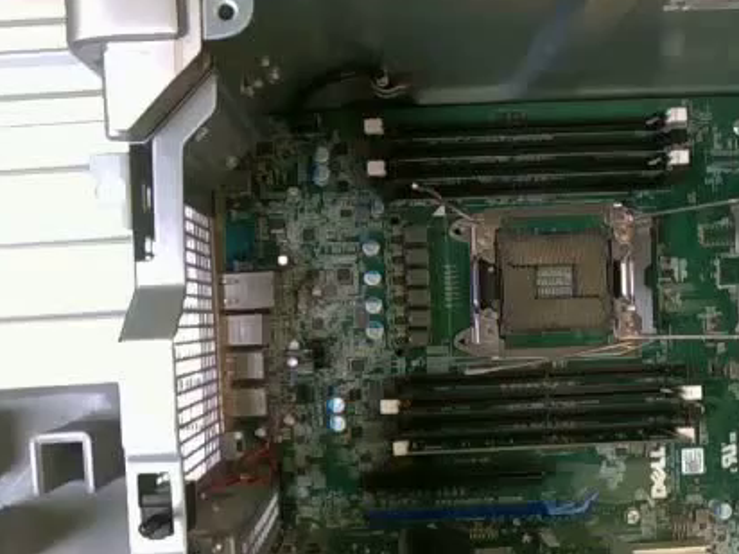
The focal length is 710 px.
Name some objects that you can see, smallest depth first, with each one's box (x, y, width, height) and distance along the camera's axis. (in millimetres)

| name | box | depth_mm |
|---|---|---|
| black cable | [285, 63, 126, 50] | 325 |
| blue plastic part | [366, 491, 231, 33] | 352 |
| blue plastic part | [224, 215, 32, 56] | 354 |

